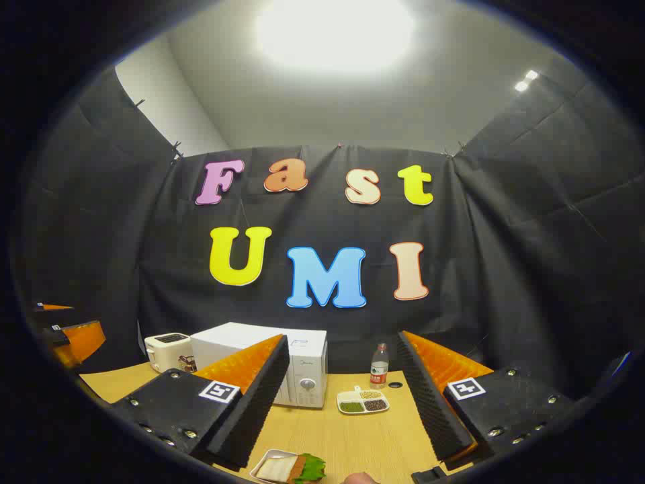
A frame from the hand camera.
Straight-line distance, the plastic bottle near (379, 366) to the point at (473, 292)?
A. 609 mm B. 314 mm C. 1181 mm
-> A
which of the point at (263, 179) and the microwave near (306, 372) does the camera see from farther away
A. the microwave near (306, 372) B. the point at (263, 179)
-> B
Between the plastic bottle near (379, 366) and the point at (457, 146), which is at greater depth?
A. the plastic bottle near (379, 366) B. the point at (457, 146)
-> B
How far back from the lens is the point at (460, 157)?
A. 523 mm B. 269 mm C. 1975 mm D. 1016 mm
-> D
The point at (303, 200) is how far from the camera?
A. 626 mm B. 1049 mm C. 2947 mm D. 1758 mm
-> B
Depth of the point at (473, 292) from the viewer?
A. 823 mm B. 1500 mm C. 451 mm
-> A
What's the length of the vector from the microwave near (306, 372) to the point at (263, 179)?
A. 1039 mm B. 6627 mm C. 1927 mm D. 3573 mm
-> A
